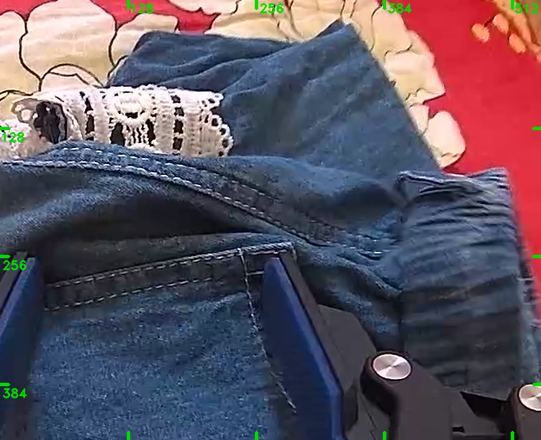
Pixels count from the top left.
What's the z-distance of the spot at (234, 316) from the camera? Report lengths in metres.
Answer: 0.120 meters
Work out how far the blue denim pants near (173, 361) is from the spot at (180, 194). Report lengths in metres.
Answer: 0.040 meters
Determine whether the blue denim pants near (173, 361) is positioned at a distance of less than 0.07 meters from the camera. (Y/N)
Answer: N
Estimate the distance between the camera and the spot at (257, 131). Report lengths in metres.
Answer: 0.177 meters
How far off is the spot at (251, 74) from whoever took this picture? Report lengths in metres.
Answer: 0.186 meters
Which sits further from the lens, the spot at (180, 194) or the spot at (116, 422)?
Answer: the spot at (180, 194)
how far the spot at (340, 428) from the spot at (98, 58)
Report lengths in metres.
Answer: 0.161 meters
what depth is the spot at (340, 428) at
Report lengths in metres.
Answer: 0.075 meters
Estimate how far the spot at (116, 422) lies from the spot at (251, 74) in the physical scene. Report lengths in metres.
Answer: 0.132 meters
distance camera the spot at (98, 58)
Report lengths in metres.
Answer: 0.181 meters
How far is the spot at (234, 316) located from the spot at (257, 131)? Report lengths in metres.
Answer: 0.077 meters
